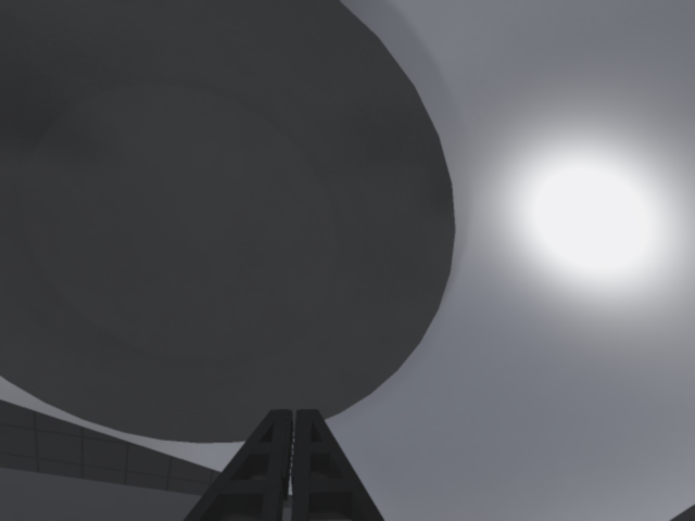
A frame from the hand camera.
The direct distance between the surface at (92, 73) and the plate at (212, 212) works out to 0.063 m.
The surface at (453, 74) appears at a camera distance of 0.169 m.
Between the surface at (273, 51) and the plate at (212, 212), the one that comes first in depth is the surface at (273, 51).
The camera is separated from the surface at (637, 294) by 0.220 m.
